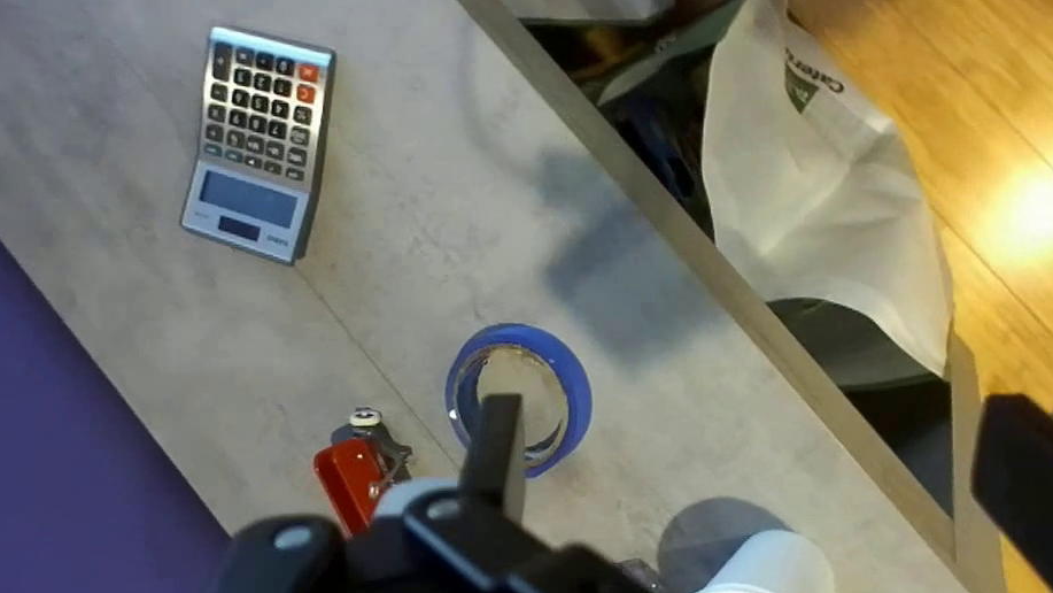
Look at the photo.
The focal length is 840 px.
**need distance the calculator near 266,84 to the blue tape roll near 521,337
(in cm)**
roughly 24.7 centimeters

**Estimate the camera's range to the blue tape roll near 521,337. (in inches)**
roughly 20.8 inches

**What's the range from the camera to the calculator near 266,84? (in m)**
roughly 0.567 meters

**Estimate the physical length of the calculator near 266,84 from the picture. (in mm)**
roughly 143 millimeters

